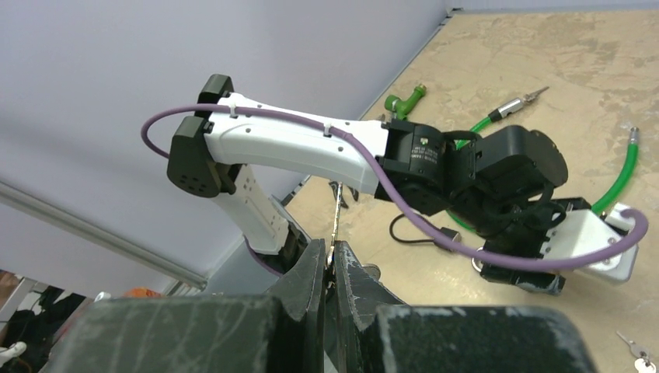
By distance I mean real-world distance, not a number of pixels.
As the crow flies, the point at (x=414, y=234) to the point at (x=291, y=116) is thirty-six centimetres.
From the viewpoint of this photo, the point at (x=430, y=189) is thirty-two centimetres away.
The depth of the point at (x=88, y=209) is seventy-two centimetres.
